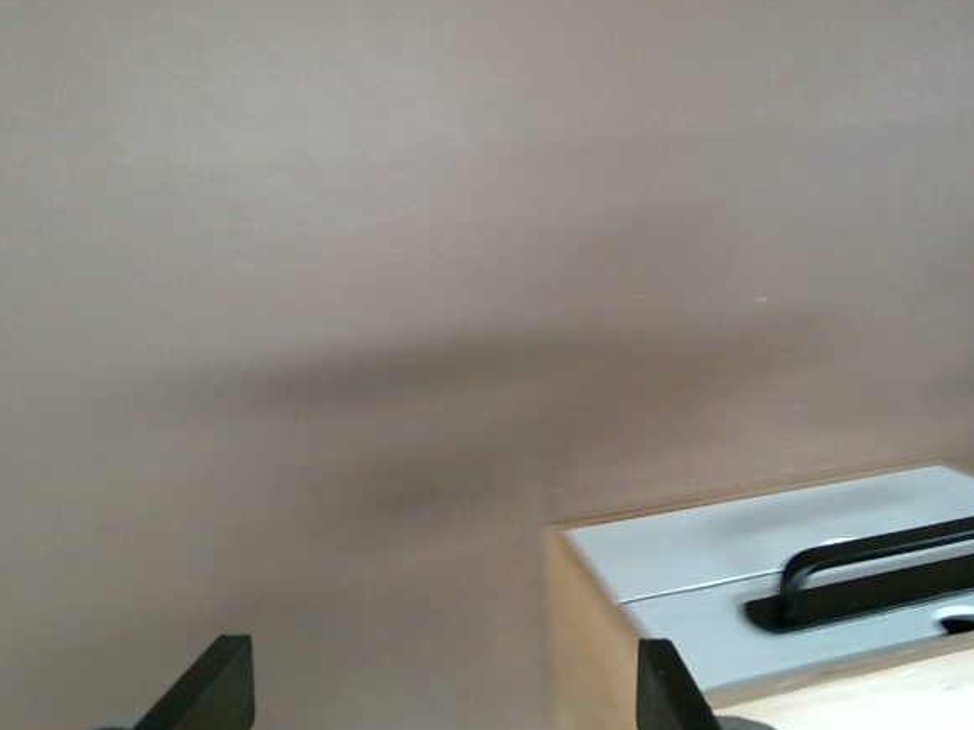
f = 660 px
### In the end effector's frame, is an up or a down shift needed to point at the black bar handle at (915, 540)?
down

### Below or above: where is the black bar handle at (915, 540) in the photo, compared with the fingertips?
above

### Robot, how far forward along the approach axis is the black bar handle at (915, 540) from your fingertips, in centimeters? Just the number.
19

